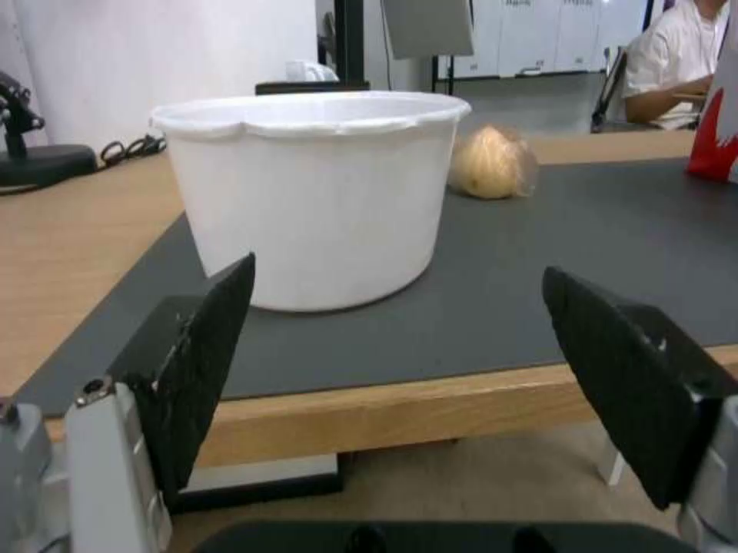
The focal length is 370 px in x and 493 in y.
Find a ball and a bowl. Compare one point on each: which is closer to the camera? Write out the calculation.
Ball: pixel (492, 160), depth ≈ 42.4 cm
Bowl: pixel (307, 191), depth ≈ 21.2 cm
Compare the depths: 21.2 < 42.4
Closer to the camera: bowl
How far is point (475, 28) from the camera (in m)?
2.702
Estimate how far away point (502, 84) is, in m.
3.012
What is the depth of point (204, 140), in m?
0.206
